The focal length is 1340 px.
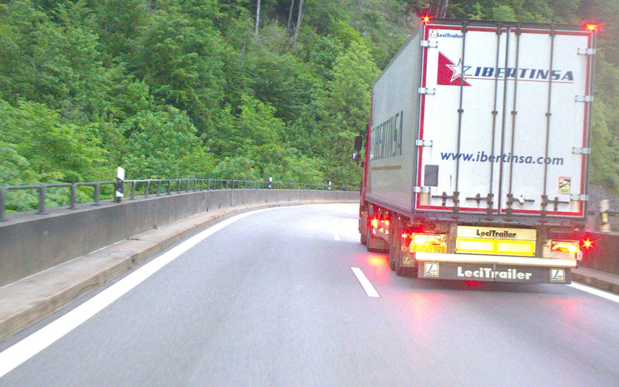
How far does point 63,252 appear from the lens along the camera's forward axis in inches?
714

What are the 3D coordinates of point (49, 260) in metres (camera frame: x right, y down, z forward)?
(-3.33, 0.85, 17.22)

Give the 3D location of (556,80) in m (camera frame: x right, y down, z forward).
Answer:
(3.43, -1.56, 18.61)

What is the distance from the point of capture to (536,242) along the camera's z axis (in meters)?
18.8

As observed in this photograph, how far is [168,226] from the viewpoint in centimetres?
3126

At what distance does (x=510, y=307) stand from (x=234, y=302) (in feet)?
12.6

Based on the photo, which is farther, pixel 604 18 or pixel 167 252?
pixel 167 252

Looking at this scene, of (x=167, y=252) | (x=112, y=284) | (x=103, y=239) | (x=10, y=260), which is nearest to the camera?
(x=10, y=260)

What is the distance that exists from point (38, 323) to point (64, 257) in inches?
200

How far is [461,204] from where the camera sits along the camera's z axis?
61.0 feet

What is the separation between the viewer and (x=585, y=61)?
1862 centimetres

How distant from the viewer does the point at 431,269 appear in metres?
21.2

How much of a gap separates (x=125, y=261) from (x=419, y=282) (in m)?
4.75

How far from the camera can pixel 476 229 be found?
72.9 feet

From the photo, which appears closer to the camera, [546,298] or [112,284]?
[112,284]

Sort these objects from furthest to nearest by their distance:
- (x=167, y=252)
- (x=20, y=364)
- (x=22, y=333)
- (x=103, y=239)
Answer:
(x=167, y=252)
(x=103, y=239)
(x=22, y=333)
(x=20, y=364)

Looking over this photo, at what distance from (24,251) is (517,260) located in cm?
704

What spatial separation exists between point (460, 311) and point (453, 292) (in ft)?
8.27

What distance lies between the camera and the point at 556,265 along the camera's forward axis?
18.7 metres

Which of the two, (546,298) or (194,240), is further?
(194,240)

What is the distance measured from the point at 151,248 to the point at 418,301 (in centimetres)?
738

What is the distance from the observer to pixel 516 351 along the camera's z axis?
12.7m

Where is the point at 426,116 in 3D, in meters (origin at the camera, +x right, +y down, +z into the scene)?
(1.63, -1.07, 18.76)
